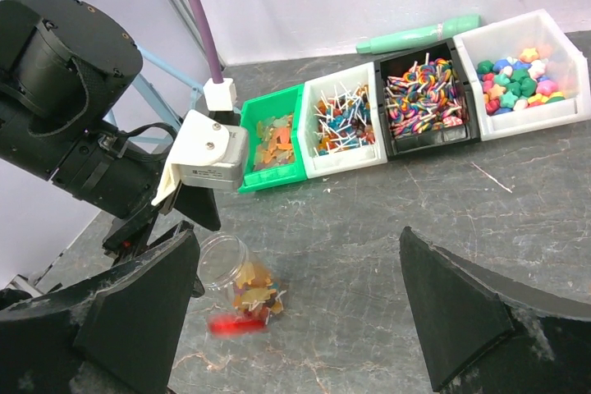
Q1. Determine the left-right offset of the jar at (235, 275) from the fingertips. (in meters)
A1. Just about 0.067 m left.

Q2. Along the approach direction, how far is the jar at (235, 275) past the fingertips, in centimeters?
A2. 8.8 cm forward.

